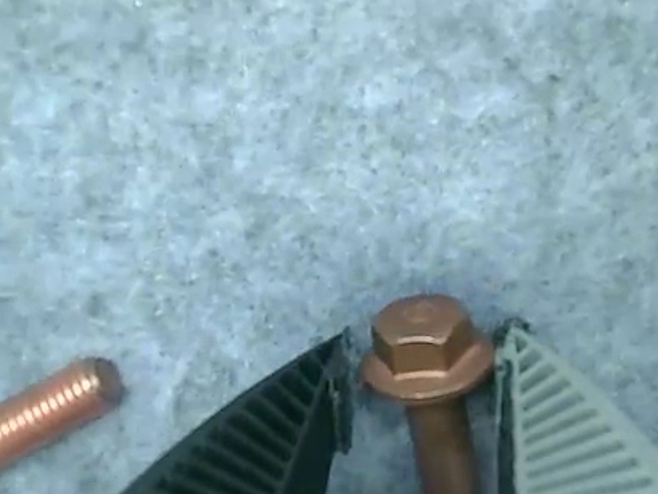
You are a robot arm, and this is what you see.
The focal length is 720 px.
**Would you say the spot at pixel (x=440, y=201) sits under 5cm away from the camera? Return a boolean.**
false

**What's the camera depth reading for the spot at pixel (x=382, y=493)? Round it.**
12cm

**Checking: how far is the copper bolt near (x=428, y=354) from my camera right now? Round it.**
10cm

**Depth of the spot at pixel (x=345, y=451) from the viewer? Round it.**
12cm

